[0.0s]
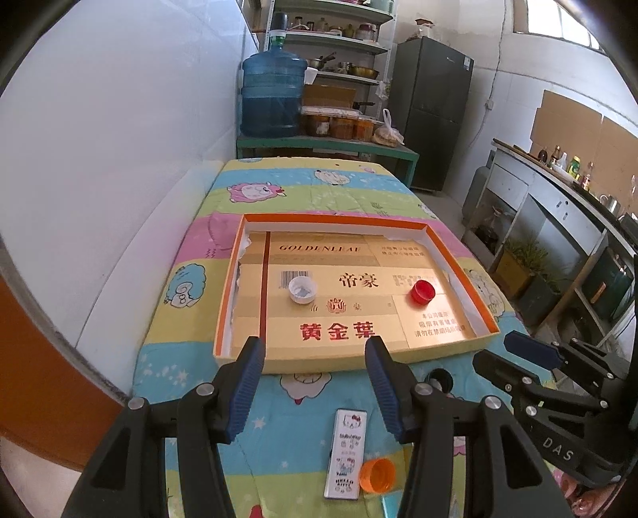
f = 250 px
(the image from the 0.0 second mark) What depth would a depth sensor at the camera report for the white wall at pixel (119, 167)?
around 16.0 centimetres
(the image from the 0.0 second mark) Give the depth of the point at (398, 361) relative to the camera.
around 21.1 centimetres
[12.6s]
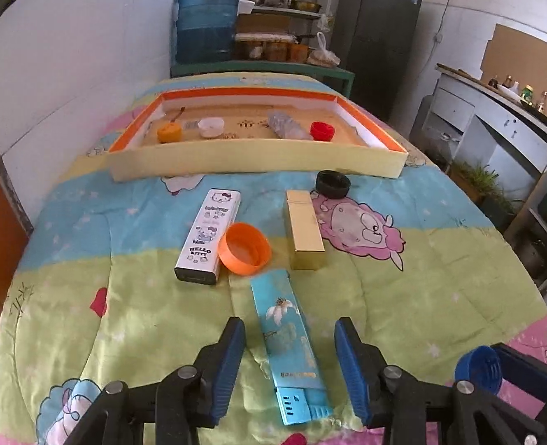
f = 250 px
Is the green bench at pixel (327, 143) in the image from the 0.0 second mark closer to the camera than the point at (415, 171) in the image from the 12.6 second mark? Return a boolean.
false
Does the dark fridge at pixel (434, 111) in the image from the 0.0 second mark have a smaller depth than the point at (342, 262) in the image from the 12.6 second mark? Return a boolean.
false
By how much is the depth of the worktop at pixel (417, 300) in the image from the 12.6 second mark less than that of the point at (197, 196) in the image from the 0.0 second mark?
27.3 centimetres
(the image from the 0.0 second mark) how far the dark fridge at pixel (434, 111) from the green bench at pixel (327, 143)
around 141.2 centimetres
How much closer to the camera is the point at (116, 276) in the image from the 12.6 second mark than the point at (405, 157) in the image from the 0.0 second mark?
83.8 centimetres
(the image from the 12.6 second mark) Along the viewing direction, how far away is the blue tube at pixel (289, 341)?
around 10.8 centimetres
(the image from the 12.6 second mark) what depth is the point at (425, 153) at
around 140.8 centimetres
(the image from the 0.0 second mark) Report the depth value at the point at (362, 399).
around 19.5 centimetres
